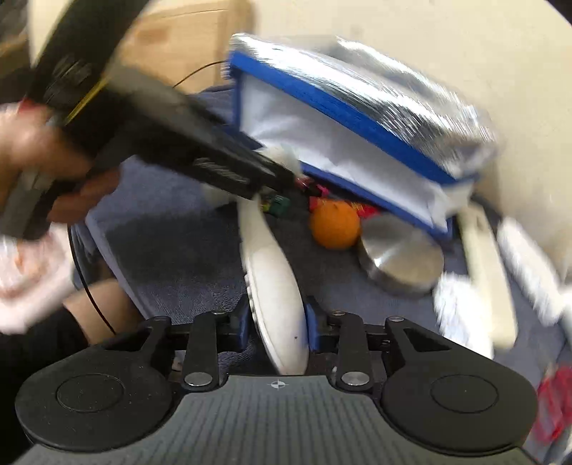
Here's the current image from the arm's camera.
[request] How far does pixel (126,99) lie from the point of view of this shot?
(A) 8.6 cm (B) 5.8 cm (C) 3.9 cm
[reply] (A)
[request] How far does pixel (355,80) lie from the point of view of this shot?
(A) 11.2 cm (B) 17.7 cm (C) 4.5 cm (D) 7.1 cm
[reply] (B)
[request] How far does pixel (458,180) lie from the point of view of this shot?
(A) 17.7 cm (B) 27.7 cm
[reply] (A)
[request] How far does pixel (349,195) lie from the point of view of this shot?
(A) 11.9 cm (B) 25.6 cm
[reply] (B)
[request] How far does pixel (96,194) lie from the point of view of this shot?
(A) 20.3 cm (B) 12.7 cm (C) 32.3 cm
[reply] (B)
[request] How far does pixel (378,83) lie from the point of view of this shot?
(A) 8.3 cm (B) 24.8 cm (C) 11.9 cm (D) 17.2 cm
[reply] (D)
